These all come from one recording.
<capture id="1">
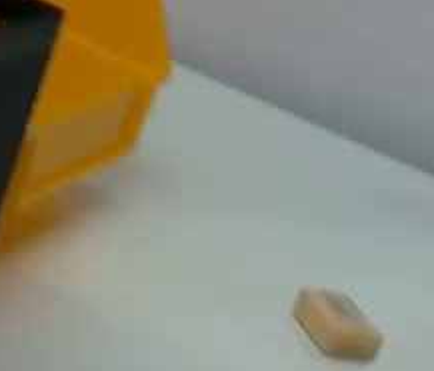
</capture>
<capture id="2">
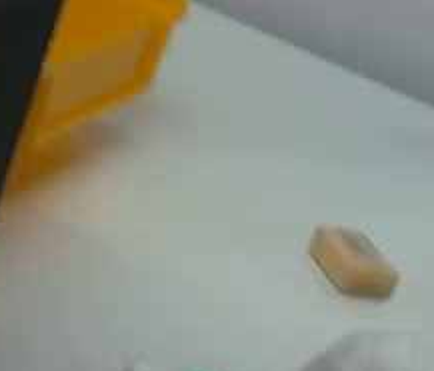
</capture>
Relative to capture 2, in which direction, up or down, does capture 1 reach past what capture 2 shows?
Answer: up
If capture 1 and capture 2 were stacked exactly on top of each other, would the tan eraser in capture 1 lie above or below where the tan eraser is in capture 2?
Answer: below
